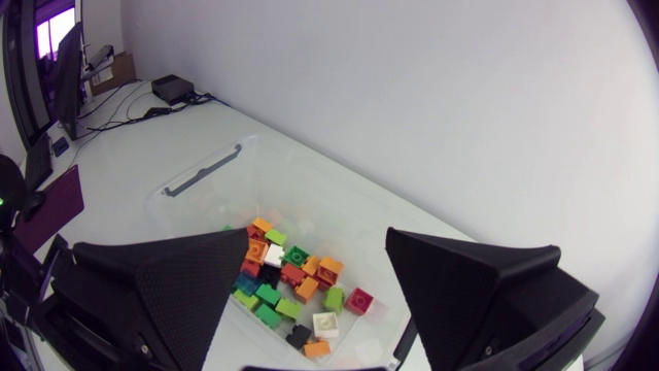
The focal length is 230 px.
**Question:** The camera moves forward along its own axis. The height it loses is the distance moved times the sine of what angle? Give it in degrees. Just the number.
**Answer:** 43

